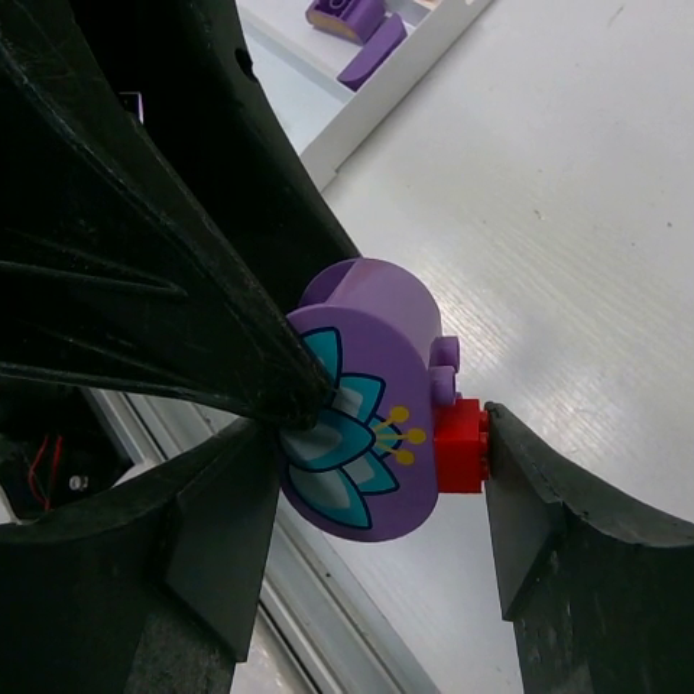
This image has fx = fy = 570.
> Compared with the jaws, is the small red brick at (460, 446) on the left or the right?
Right
